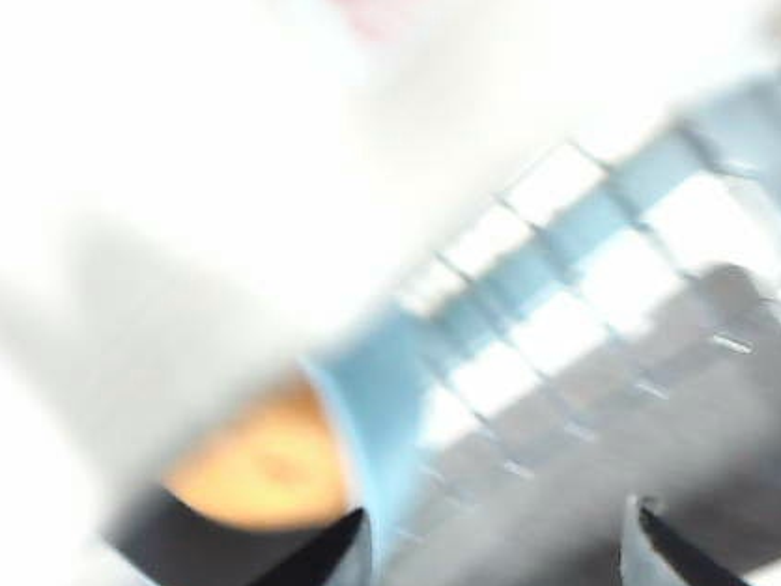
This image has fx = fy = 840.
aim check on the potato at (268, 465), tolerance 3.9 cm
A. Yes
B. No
B
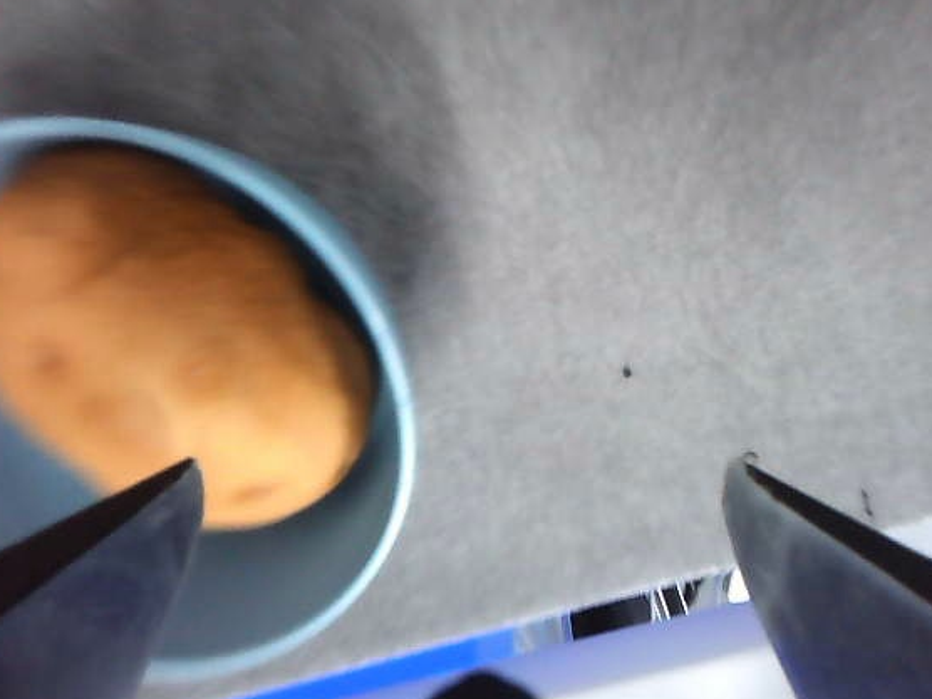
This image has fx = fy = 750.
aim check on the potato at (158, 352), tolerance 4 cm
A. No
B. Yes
A
